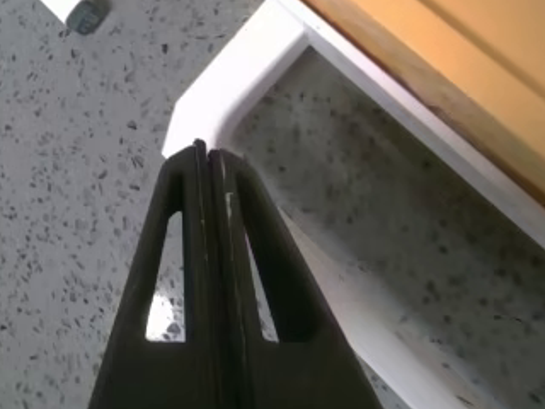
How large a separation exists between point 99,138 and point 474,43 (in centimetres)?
14.0

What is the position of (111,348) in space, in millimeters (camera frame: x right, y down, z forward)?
(-22, 20, 73)

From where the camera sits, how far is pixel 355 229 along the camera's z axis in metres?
0.194

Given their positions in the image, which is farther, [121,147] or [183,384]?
[121,147]

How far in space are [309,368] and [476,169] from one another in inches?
3.22

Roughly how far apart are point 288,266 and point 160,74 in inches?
5.30

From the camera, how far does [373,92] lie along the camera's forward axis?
15.4cm

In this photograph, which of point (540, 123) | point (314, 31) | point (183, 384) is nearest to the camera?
point (183, 384)

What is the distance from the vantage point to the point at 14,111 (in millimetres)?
212

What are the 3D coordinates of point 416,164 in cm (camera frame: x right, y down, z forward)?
(4.5, -1.3, 19.2)

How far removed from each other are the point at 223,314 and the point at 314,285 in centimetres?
1.6

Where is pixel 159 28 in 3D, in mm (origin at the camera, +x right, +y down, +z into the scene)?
(-42, -66, 203)

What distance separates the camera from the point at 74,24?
196 mm

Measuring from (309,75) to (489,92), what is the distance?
0.091 meters

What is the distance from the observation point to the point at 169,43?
7.97 inches

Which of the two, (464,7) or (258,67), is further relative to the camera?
(258,67)

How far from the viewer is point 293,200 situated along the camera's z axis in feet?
0.646

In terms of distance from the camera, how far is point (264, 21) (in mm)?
154

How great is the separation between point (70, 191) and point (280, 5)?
110mm

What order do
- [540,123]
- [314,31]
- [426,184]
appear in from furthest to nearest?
[426,184] > [314,31] > [540,123]

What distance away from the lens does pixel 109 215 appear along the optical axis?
207 mm

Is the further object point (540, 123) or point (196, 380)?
point (540, 123)

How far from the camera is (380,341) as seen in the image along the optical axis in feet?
0.503
